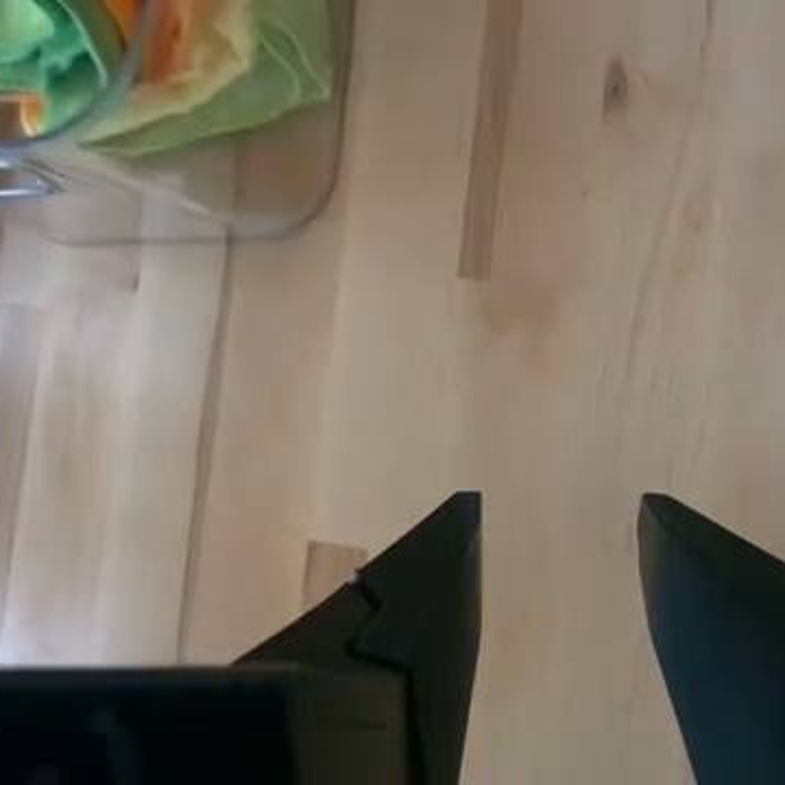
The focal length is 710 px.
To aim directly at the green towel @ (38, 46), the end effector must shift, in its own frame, up.
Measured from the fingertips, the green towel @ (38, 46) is 22.6 centimeters away.
